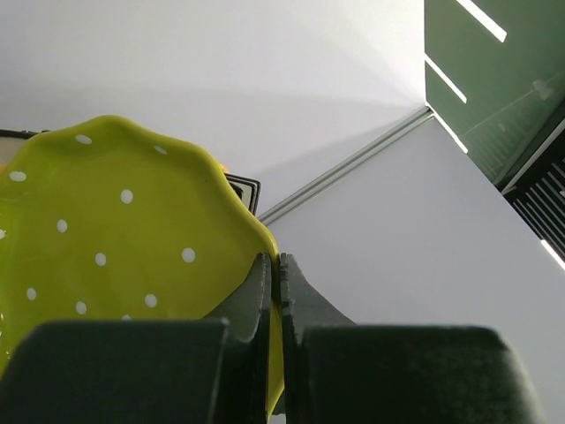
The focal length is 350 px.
Operator: For this image, determine the depth of point (484, 205). Give it in metres. Round it.
Robot: Approximately 0.83 metres.
Operator: Given point (224, 286) and point (351, 177), return the one closer to the camera.
Robot: Point (224, 286).
Operator: So how far away from us is point (544, 102) in this picture in metres? Round it.
Robot: Approximately 1.74 metres.
Operator: Depth estimate for point (57, 194), please. Give it in metres. Round it.
Robot: Approximately 0.17 metres.
Operator: Is point (482, 41) less than 0.5 metres from the camera? Return a boolean.
Robot: False
Operator: Find the distance between point (389, 338) and the camera. Give it in metres. Round it.
Robot: Approximately 0.03 metres.
